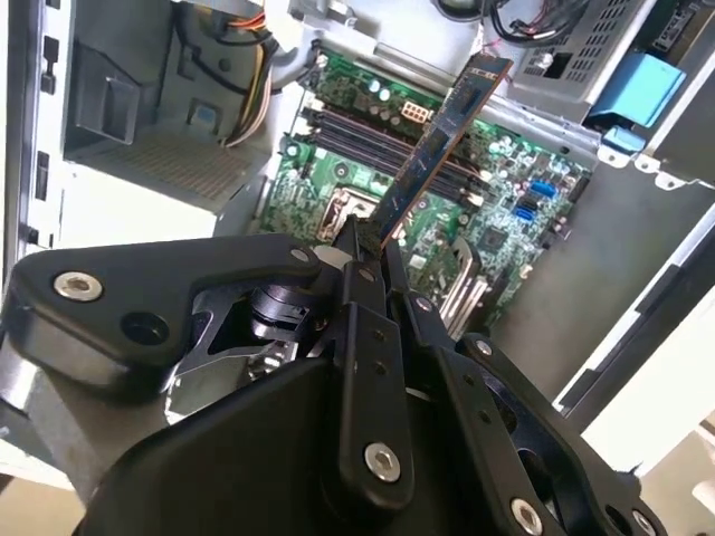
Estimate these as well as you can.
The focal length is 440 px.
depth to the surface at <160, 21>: 11.9 in
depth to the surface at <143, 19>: 10.6 in
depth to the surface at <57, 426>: 2.5 in
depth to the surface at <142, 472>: 2.1 in
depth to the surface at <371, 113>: 13.4 in
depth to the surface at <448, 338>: 4.5 in
